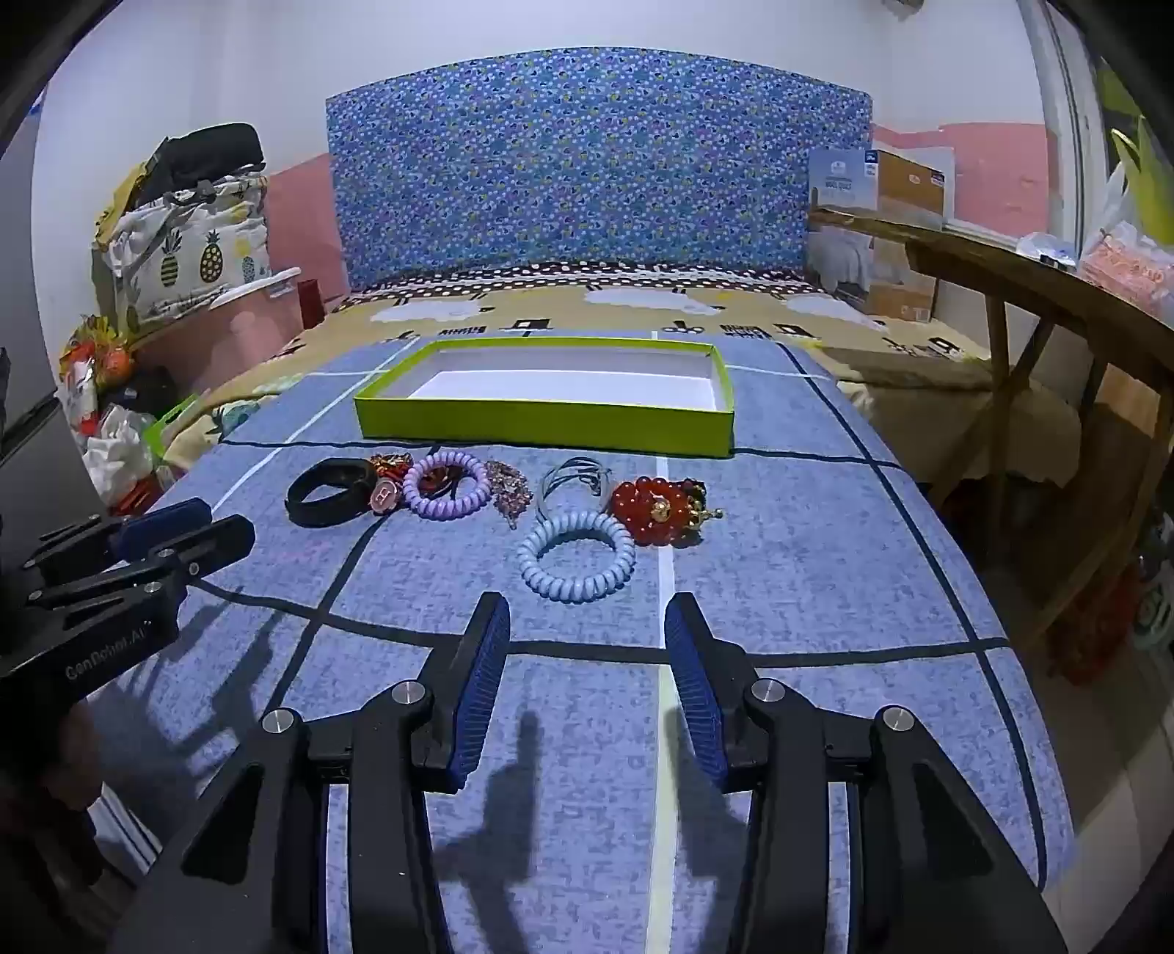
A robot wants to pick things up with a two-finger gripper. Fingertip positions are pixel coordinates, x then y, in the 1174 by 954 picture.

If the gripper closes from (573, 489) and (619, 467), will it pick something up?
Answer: Yes

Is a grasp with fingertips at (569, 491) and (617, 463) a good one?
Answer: Yes

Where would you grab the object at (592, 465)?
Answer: [[572, 487], [610, 465]]

